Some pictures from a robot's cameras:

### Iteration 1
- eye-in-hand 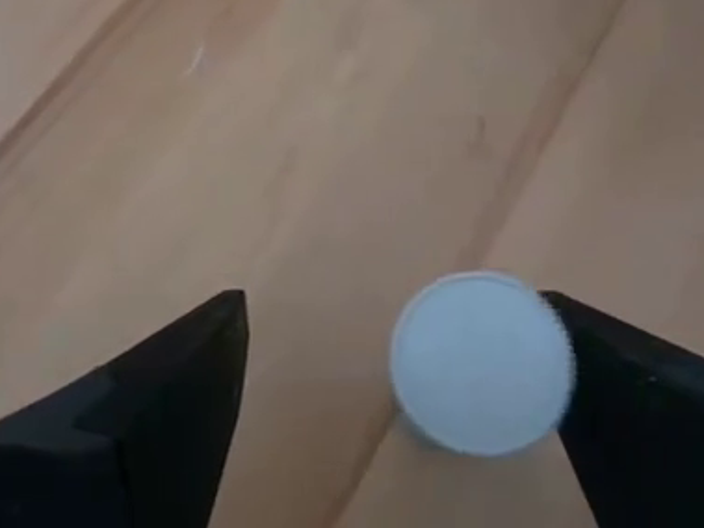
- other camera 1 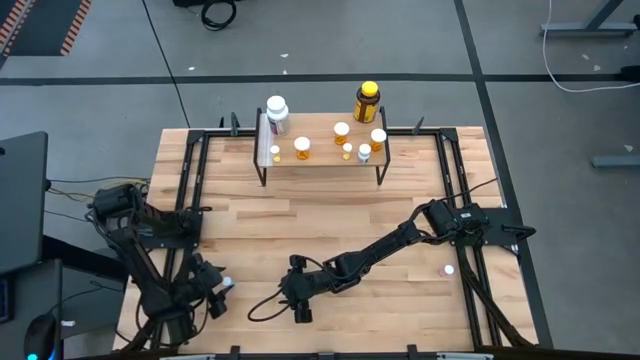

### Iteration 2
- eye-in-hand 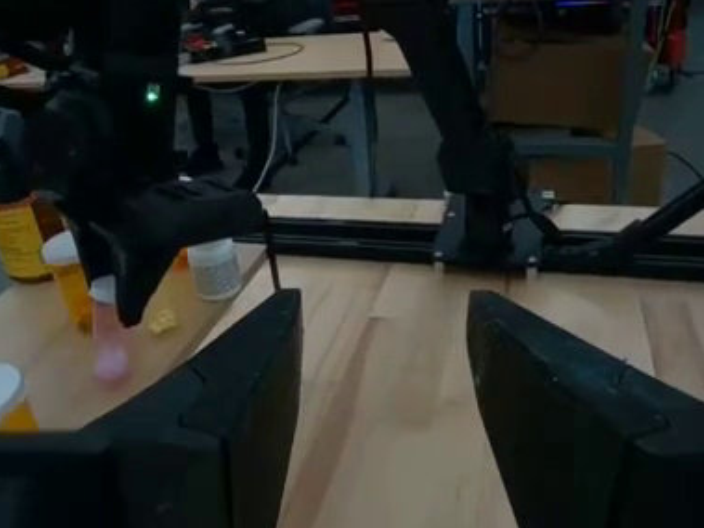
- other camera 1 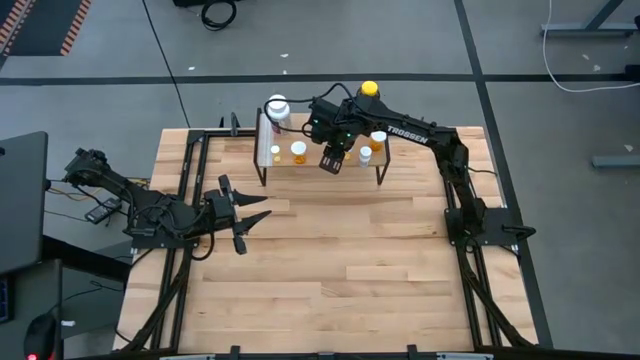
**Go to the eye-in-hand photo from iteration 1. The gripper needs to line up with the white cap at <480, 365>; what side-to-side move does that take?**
0.5 in to the right.

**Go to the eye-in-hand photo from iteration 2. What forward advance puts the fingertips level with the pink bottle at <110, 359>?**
9.0 in.

